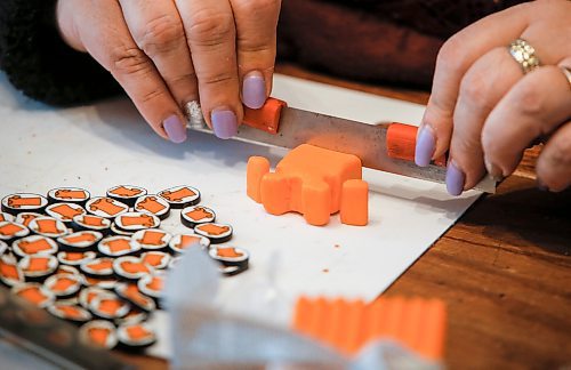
the round clay pin located at <137, 222> depth (from camera) - 493 millimetres
measured distance the gold ring located at <524, 55> to the round clay pin located at <137, 222> - 165 millimetres
farther object (the orange clay block located at <374, 323> | the knife) - the knife
Euclidean distance pixel <216, 144> to pixel <445, 155> - 116 millimetres
sensor-to-pixel <216, 144> distance - 581 millimetres
